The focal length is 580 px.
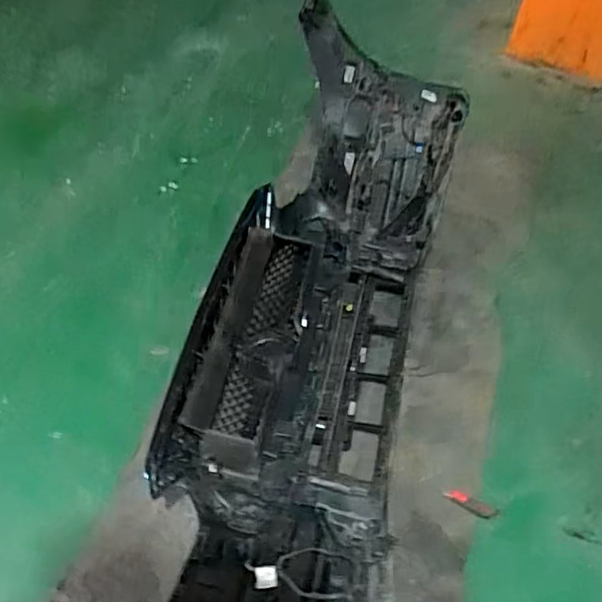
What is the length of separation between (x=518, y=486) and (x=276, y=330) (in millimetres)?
790

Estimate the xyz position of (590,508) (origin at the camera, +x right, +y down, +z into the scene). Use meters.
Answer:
(0.750, 0.541, 1.452)

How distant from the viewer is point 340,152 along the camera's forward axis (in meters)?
2.08

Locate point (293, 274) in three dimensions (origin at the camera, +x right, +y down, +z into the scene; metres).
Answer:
(-0.025, -0.065, 1.839)

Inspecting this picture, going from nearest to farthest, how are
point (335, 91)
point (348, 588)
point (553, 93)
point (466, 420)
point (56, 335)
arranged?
1. point (348, 588)
2. point (466, 420)
3. point (56, 335)
4. point (335, 91)
5. point (553, 93)

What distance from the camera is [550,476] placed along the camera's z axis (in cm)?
149.2

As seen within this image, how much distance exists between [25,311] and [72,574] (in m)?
0.96

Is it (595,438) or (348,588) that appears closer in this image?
(348,588)

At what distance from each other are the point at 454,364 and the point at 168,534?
934mm

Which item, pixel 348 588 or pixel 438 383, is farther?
pixel 438 383

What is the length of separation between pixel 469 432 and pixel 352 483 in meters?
0.42

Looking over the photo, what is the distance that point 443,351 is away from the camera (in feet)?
5.67

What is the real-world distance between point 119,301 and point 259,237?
56.4cm

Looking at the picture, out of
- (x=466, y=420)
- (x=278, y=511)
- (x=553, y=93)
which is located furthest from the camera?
(x=553, y=93)

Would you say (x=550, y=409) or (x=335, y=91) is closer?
(x=550, y=409)

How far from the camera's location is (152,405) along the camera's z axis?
5.254 ft

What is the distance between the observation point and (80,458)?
1.49m

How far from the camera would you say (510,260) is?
2.01 meters

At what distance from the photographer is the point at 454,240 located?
2057mm

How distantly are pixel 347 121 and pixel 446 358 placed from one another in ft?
2.81

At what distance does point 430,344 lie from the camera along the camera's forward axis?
1.73 m

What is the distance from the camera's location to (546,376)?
1.77m

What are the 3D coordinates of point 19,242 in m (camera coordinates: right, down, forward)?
(-1.063, -0.202, 2.233)
